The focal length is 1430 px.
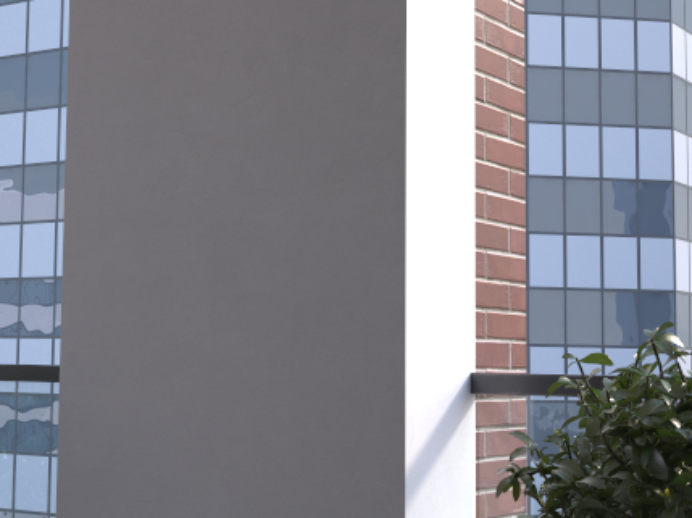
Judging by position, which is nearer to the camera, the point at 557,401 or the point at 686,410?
the point at 686,410

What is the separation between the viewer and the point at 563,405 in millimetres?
3320

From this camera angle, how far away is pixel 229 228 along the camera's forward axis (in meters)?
3.40

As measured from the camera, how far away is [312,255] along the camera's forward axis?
328 cm

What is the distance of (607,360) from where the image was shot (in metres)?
2.82

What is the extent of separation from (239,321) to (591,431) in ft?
3.67

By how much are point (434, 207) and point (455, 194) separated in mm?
115

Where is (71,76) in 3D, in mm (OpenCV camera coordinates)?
(-717, -477, 3690)

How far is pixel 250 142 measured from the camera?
3.39m

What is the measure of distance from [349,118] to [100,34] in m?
0.80

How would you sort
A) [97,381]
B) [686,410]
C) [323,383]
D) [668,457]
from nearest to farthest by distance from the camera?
[668,457] < [686,410] < [323,383] < [97,381]

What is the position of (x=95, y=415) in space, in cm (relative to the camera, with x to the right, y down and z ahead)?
(-63, 39, 357)

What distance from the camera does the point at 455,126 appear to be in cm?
339

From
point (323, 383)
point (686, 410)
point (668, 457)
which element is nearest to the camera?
point (668, 457)

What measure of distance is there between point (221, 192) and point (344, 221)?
352 millimetres

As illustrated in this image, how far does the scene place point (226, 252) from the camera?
340 cm

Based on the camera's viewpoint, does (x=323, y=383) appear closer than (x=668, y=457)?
No

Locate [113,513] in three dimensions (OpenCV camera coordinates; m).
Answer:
(-0.57, 0.63, 3.52)

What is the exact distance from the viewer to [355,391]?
10.5 feet

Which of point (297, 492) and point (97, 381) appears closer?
point (297, 492)

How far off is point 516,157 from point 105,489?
1.34m

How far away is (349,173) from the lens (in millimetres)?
3244

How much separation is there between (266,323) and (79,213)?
2.13 feet
